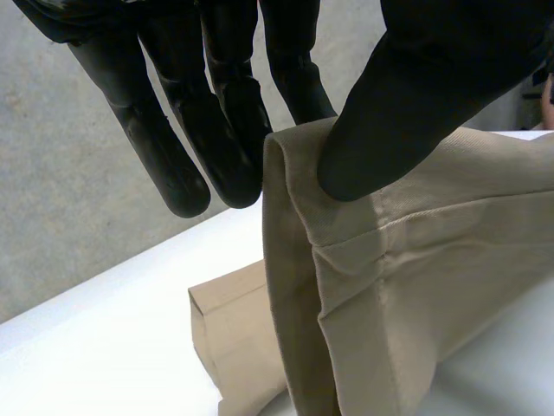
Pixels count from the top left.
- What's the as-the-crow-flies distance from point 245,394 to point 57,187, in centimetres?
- Approx. 63.4 cm
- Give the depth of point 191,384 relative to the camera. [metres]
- Approx. 0.384 m
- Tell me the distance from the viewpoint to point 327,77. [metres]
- Approx. 1.010 m
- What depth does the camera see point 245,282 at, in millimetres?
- Approx. 543 mm
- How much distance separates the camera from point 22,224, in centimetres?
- Approx. 71.3 cm
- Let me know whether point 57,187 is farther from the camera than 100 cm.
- No
